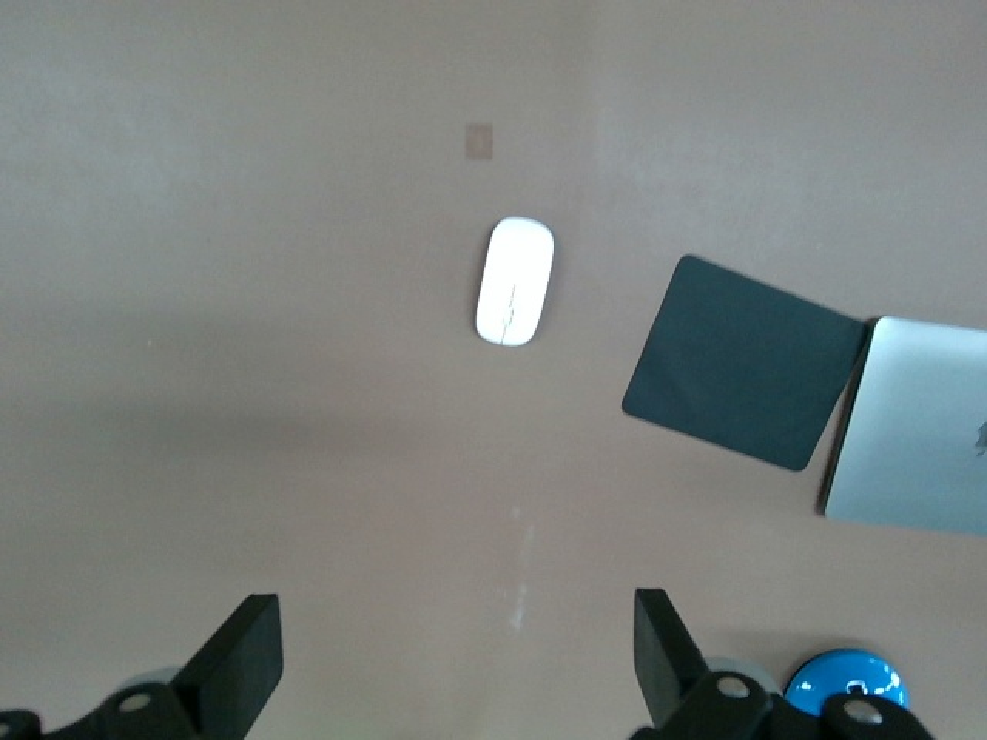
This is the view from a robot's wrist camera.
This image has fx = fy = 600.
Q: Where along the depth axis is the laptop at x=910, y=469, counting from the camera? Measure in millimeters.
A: Roughly 606 mm from the viewpoint.
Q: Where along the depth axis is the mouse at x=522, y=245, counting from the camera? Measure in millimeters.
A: Roughly 521 mm from the viewpoint.
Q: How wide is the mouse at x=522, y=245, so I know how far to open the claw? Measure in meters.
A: It measures about 0.058 m.
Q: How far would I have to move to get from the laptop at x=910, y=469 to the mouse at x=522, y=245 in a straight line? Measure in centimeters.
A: It's about 46.0 cm.
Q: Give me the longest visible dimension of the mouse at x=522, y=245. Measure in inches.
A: About 4.5 in, I think.
